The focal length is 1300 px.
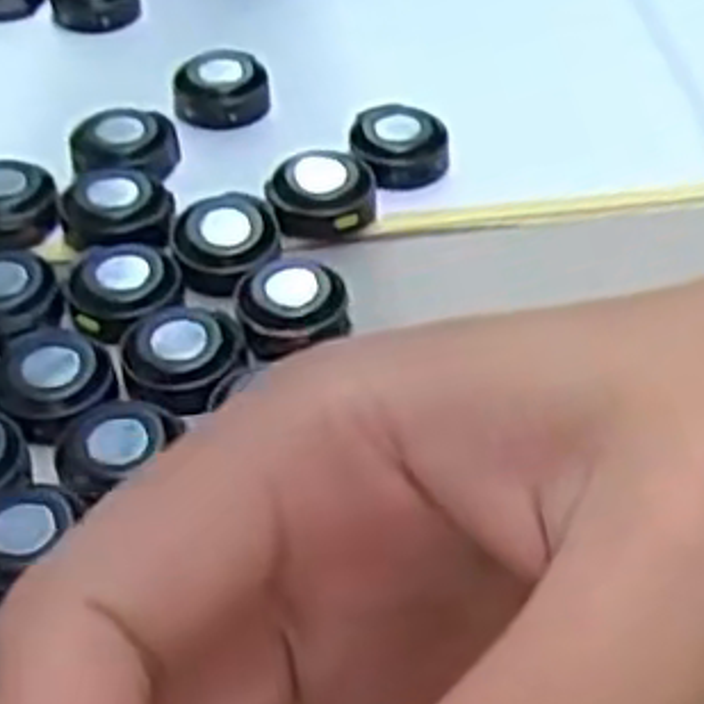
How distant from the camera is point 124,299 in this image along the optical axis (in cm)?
34.2

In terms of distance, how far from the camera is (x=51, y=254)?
369 millimetres

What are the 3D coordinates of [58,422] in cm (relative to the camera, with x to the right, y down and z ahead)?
(-7.0, 1.7, 31.6)

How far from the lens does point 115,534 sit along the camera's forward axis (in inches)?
5.48

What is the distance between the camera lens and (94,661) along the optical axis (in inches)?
5.08

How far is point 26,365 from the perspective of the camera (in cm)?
32.4

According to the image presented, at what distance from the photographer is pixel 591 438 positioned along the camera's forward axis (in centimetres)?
14.5

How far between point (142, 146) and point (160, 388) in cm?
9.4

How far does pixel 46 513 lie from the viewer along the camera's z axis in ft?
0.946

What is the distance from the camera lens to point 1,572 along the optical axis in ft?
0.923

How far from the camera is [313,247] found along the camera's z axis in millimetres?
369

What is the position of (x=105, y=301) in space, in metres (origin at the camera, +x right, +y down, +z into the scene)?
(-0.062, -0.012, 0.340)

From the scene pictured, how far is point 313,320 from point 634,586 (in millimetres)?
214

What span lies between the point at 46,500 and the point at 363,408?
0.534ft

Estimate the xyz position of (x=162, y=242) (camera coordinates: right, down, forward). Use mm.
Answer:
(-51, -30, 364)
